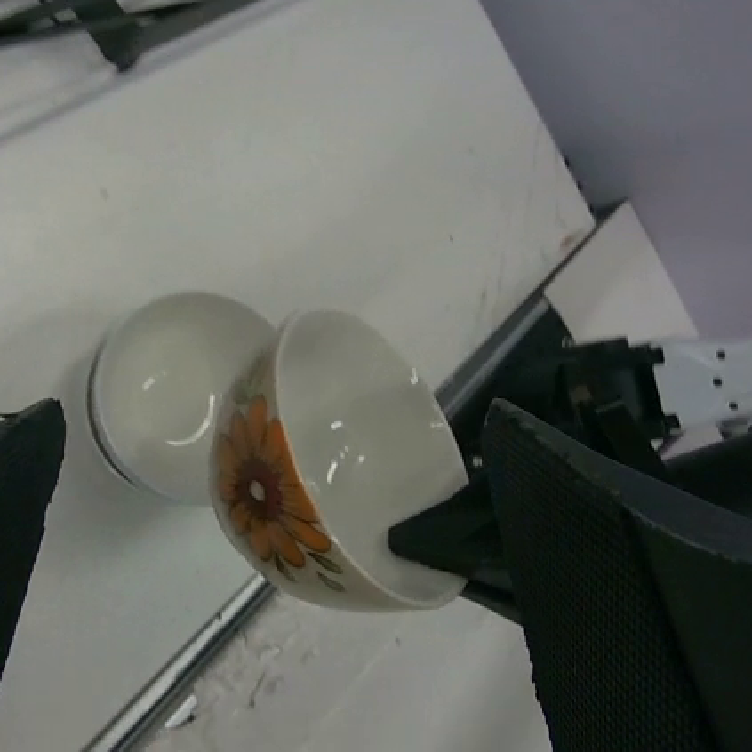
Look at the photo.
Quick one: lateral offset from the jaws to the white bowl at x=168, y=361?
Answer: 7.4 centimetres to the left
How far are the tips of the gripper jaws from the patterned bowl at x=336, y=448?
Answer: About 15.3 centimetres
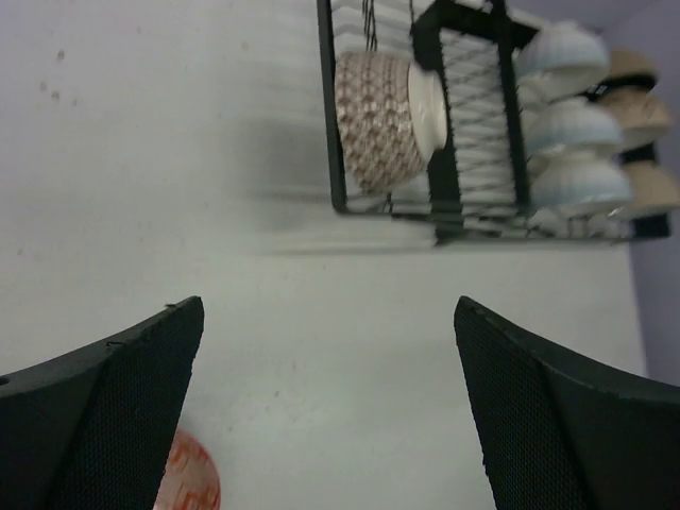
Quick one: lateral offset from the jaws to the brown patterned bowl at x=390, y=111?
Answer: 4.0 centimetres to the right
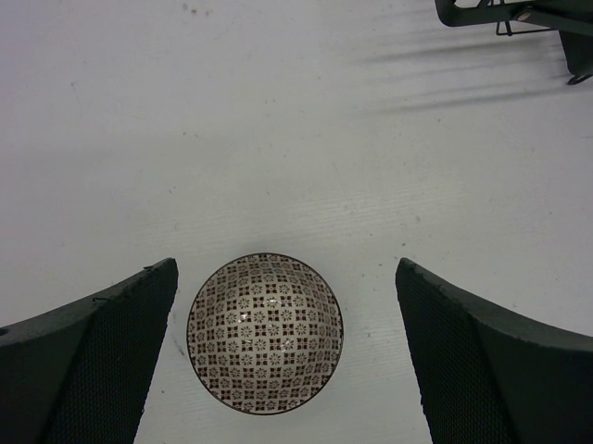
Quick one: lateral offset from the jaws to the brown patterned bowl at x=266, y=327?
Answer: 1.8 centimetres to the left
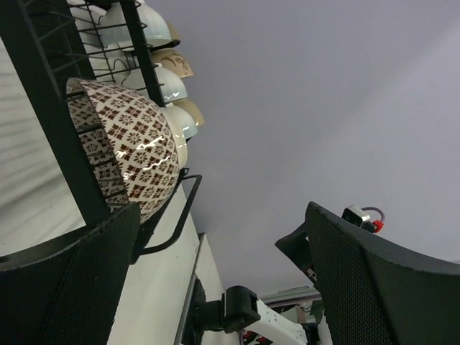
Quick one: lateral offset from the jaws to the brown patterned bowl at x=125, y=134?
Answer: 5.7 centimetres to the left
